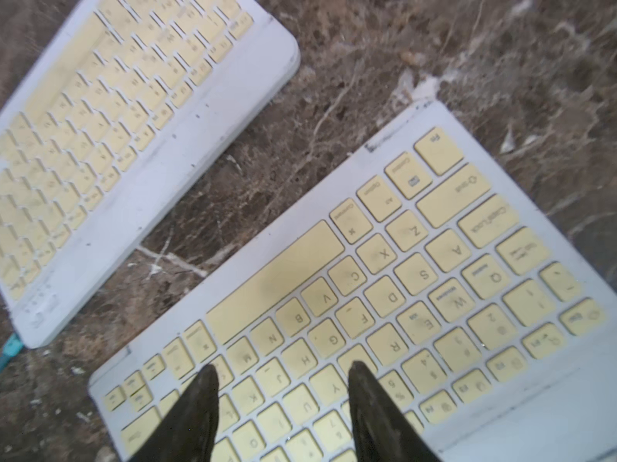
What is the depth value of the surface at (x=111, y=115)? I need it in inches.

About 6.0 inches from the camera.

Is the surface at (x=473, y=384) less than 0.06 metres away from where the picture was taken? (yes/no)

no

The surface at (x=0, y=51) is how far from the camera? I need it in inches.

It's about 7.0 inches away.

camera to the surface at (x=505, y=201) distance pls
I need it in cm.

It's about 12.1 centimetres away.

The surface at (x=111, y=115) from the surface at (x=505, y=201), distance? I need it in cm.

roughly 22.1 centimetres

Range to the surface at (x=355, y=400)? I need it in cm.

Approximately 8.4 centimetres.

